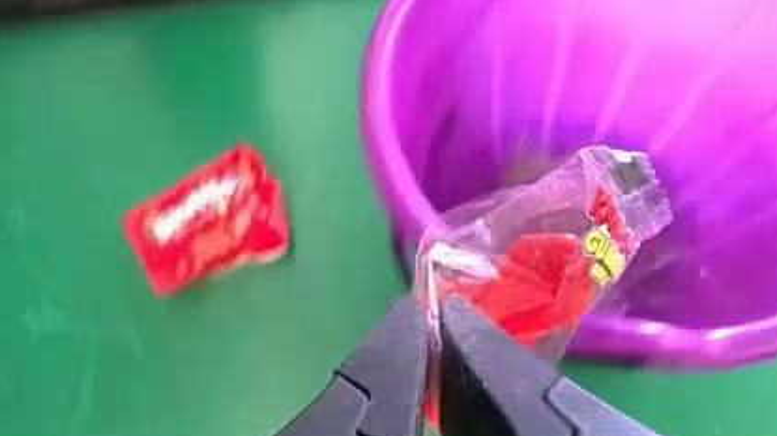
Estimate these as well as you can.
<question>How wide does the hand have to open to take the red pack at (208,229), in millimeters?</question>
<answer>78</answer>
